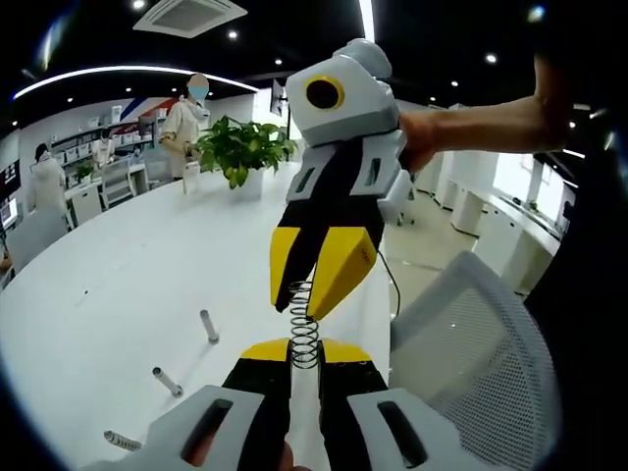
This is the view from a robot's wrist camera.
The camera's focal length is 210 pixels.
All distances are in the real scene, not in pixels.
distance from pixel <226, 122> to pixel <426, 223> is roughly 330.8 cm
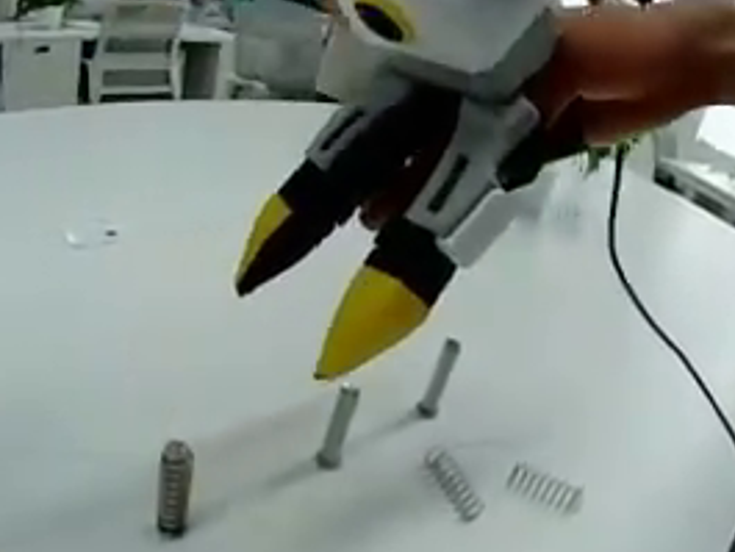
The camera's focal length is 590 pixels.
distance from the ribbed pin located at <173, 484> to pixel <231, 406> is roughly 12.0 cm
